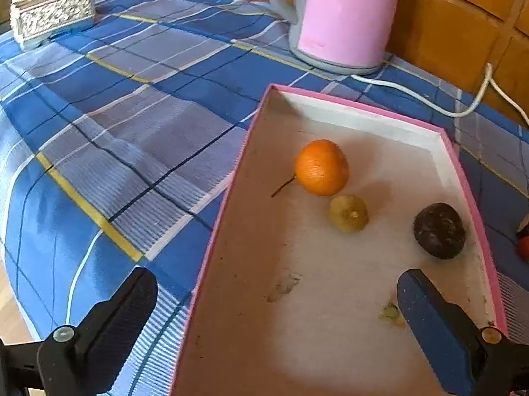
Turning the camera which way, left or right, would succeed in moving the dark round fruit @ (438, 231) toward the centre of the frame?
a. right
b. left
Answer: a
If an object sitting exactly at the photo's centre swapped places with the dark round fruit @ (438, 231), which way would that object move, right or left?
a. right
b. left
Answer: a
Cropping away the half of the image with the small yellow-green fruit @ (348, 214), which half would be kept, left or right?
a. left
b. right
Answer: a
